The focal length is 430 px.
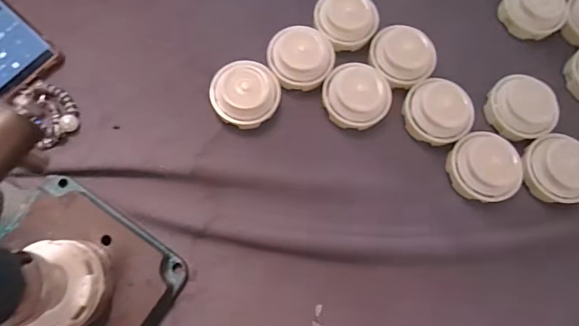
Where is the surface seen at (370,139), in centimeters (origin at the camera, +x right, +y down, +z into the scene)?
(7.7, -2.3, 41.2)

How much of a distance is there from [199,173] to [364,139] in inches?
6.22

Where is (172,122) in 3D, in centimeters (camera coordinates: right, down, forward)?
(-11.2, -3.9, 40.1)

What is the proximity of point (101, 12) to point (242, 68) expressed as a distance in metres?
0.166

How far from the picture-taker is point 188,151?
39.1 cm

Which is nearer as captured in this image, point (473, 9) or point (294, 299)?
point (294, 299)

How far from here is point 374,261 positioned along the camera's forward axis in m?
0.379

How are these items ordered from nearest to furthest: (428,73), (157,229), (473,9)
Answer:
1. (157,229)
2. (428,73)
3. (473,9)

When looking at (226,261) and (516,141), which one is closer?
(226,261)

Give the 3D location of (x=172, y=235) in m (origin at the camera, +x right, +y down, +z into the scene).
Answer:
(-0.102, 0.062, 0.373)

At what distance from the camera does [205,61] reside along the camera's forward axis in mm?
419

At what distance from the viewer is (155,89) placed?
41.2 centimetres

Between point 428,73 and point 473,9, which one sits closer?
point 428,73

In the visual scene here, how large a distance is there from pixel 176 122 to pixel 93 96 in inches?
3.33

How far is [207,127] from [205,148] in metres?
0.021

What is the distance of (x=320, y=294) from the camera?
37.5cm

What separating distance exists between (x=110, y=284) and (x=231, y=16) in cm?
27.4

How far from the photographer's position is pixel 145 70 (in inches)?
16.34

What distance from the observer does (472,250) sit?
1.227 feet

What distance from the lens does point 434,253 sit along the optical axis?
1.235ft

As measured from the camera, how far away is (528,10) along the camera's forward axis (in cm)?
43.8

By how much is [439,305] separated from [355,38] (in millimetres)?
254

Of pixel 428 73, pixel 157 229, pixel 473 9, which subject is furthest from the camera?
pixel 473 9
